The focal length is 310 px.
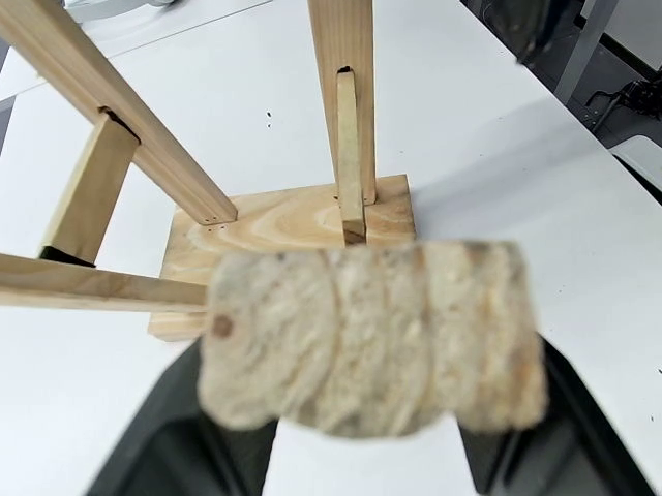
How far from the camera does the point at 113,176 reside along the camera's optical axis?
0.523 feet

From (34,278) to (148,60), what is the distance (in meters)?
0.461

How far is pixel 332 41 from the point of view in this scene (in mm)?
157

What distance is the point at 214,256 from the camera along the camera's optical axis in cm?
25.6

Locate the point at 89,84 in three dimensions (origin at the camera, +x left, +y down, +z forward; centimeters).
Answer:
(12.4, -8.6, 14.8)

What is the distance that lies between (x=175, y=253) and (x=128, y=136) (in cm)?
11.2

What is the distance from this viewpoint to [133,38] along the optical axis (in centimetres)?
45.5

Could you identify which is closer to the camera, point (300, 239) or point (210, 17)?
point (300, 239)

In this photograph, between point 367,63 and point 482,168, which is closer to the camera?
point 367,63

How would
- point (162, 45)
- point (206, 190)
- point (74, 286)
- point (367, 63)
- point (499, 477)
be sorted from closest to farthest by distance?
point (499, 477)
point (74, 286)
point (367, 63)
point (206, 190)
point (162, 45)

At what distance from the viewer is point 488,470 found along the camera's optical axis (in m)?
0.069

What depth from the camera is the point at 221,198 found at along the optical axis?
0.249 meters

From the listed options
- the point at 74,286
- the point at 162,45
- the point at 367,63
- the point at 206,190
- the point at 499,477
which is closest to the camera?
the point at 499,477

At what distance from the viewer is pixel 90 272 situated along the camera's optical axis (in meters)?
0.125

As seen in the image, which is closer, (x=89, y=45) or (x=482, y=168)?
(x=89, y=45)

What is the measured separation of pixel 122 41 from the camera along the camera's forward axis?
1.489 feet

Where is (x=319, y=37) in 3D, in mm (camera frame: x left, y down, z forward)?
(15, -113, 156)

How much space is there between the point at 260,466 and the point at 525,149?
0.340m

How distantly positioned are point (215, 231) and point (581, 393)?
0.265 m

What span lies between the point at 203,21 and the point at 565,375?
0.605m

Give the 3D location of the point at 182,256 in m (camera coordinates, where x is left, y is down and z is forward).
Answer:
(0.139, -0.007, 0.261)

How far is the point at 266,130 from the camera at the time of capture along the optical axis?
0.345m

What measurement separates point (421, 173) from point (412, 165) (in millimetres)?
13
